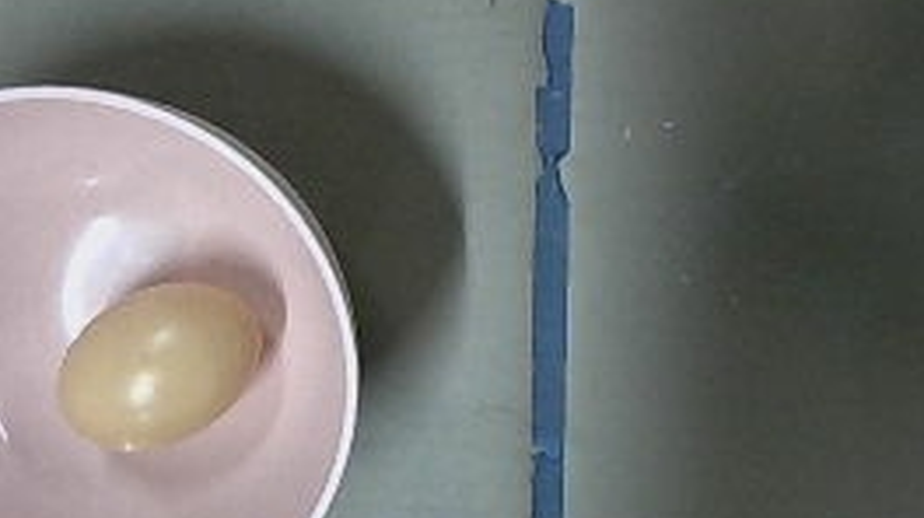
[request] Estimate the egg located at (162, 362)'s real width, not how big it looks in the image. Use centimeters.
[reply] I'd say 5.7 cm.
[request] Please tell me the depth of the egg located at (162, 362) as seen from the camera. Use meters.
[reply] Looks like 0.442 m.
